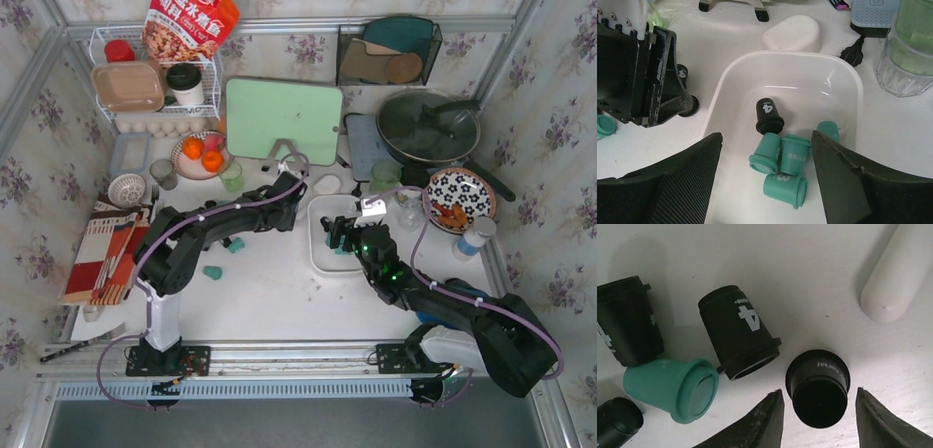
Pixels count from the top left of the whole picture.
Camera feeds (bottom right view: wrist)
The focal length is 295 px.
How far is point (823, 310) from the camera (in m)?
0.163
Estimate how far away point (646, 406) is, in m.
0.185
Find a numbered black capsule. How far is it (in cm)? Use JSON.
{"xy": [739, 330], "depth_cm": 14.2}
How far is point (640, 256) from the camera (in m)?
0.164
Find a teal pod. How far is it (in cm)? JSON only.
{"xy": [676, 388], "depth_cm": 14.6}
